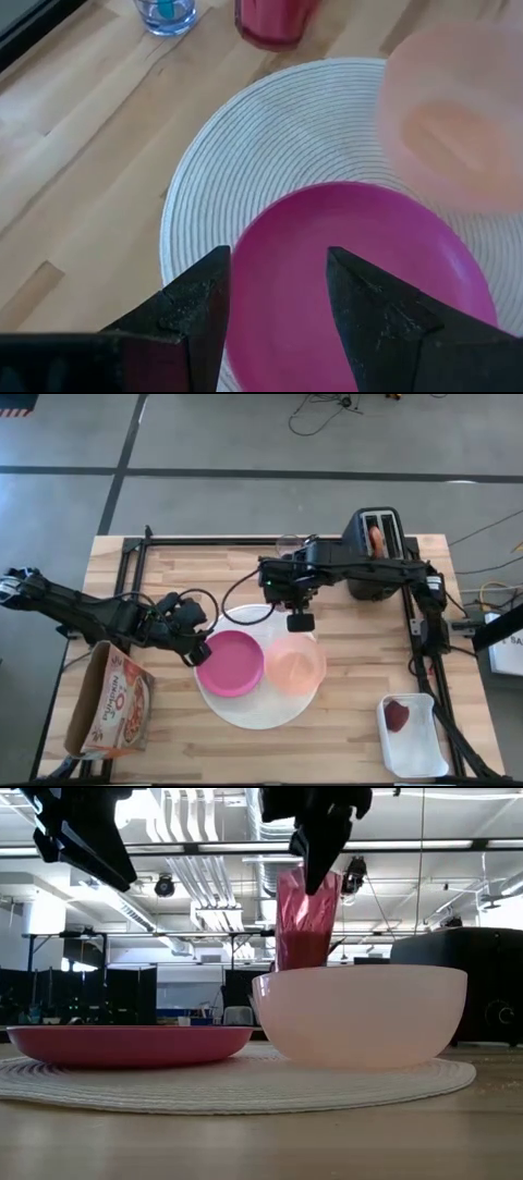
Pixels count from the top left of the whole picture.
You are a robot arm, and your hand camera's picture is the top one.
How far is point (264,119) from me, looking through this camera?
345 millimeters
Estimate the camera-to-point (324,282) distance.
281 millimeters
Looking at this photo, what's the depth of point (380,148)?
338 millimeters
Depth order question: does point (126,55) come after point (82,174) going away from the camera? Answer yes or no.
yes
